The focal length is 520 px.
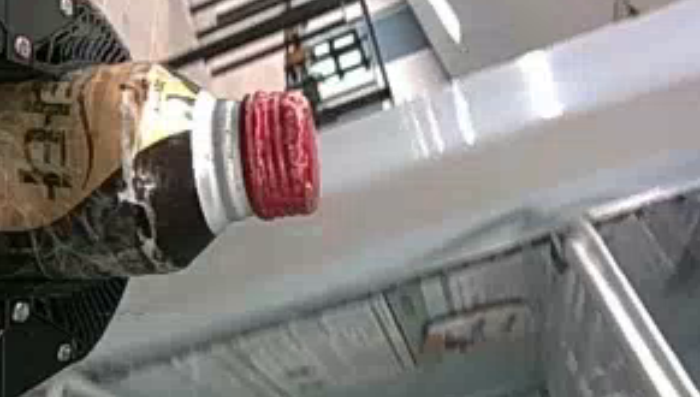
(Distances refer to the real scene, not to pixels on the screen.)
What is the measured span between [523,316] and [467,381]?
0.413 feet

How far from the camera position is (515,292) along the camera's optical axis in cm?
34.4

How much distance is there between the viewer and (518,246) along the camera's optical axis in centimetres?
29.1

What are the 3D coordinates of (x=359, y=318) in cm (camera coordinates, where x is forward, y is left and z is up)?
(32.8, -0.5, -7.4)

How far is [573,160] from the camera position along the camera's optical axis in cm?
24.4

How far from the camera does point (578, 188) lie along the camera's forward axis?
262mm

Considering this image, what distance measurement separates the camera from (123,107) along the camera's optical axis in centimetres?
12.3

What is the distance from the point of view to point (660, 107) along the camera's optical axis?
0.751ft

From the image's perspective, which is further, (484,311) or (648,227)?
(484,311)

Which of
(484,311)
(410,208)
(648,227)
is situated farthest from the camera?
(484,311)

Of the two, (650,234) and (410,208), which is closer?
(410,208)

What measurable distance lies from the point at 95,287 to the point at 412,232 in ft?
0.514

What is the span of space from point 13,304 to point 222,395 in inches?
11.27

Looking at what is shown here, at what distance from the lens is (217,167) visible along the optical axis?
12.5cm

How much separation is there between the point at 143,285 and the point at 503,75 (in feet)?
0.651

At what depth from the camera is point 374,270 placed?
0.935 feet

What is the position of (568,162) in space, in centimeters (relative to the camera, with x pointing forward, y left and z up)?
(24.5, -9.8, 1.7)

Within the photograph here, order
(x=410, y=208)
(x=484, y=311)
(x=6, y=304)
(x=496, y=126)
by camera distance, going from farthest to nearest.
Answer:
(x=484, y=311) > (x=410, y=208) > (x=496, y=126) > (x=6, y=304)

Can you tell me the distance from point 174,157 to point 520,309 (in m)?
0.286

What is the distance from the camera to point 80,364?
297mm

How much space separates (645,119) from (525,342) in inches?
8.99

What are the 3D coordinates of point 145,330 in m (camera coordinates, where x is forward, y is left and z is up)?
(0.286, 0.115, -0.074)

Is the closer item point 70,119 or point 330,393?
point 70,119
